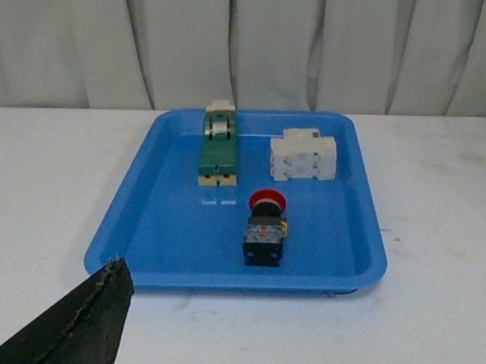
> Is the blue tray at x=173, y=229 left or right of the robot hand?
Left.
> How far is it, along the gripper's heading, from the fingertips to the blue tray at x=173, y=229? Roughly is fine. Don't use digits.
Thirty-three centimetres.
